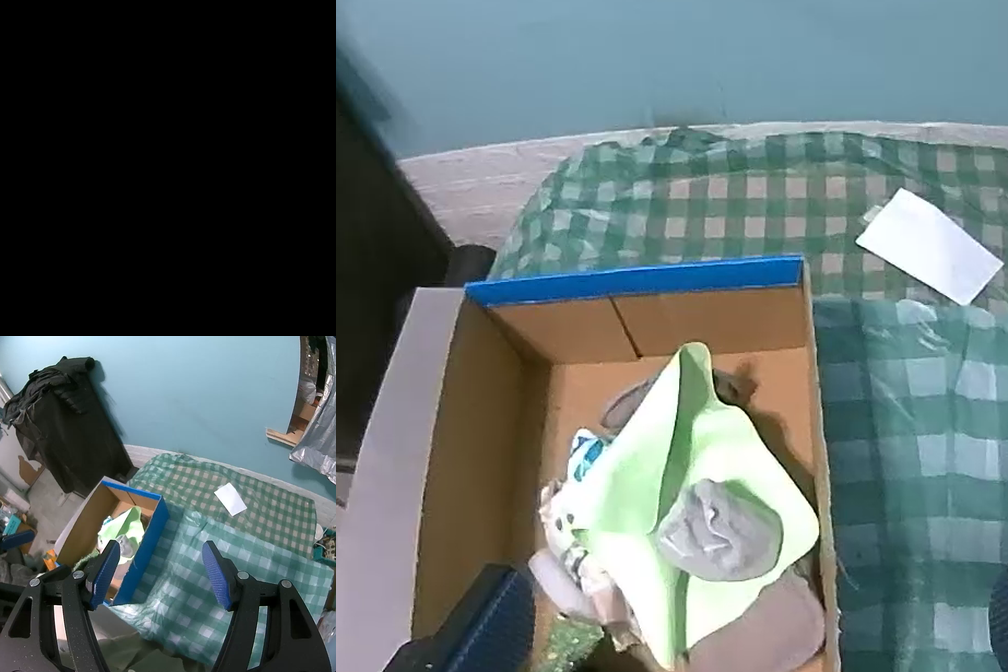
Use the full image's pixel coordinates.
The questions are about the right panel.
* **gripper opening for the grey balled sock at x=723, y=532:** 6 cm
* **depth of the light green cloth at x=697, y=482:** 37 cm
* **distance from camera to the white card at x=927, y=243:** 90 cm
